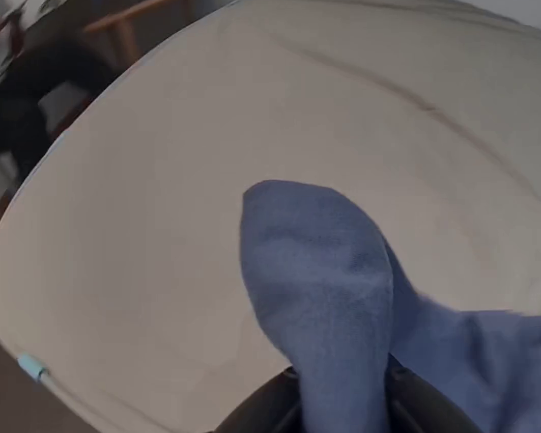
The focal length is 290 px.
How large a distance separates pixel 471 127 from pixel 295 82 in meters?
0.29

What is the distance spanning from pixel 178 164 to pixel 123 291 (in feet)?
0.57

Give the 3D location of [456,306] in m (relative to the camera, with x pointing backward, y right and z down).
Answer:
(-0.202, 0.155, 0.078)

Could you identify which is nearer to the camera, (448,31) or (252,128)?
(252,128)

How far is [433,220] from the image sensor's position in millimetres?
255

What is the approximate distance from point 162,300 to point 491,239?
0.33 m

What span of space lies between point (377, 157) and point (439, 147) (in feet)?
0.28

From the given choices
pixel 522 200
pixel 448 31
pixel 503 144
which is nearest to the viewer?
pixel 522 200

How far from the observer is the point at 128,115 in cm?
49.8

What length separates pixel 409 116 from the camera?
35.6 centimetres

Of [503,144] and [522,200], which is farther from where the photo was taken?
[503,144]

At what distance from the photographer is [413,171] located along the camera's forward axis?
0.30 meters

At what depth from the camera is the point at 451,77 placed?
1.357ft

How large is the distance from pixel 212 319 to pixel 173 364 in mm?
55

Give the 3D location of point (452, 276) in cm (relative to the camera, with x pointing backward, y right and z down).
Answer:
(-21.9, 16.0, 5.5)

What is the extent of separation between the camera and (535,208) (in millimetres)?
234

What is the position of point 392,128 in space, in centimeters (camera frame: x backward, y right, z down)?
(-34.5, 15.5, -11.9)

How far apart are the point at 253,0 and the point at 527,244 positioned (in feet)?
3.75

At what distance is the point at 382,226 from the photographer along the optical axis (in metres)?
0.26

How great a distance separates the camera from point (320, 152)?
0.34 meters

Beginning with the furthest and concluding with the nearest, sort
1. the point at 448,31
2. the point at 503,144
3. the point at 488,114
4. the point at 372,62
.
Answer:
the point at 448,31, the point at 372,62, the point at 488,114, the point at 503,144

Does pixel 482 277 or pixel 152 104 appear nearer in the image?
pixel 482 277

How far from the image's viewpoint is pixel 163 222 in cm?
32.1
